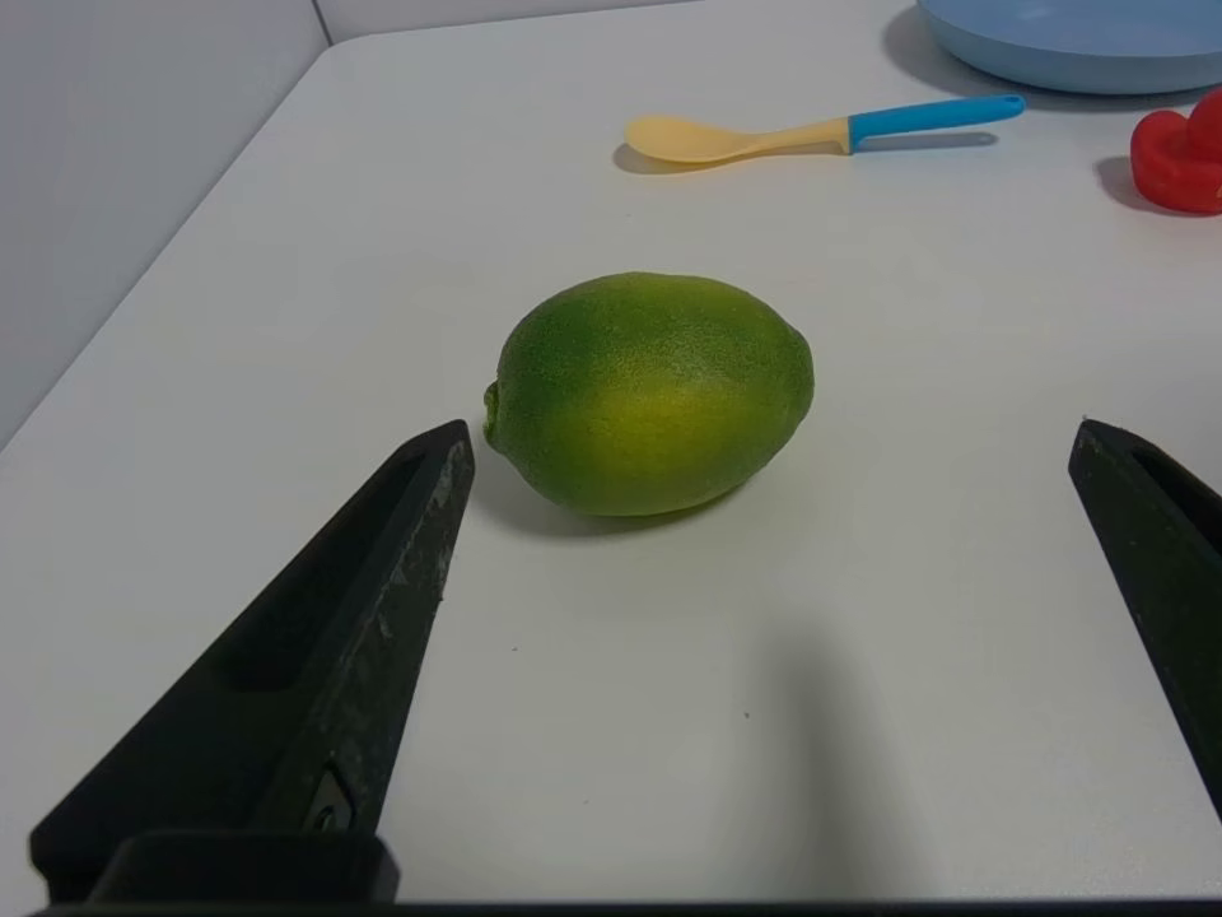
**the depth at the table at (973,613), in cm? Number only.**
20

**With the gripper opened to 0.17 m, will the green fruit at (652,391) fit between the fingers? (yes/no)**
Yes

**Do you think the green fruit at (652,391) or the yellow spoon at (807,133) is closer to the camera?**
green fruit

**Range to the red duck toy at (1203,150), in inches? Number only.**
12

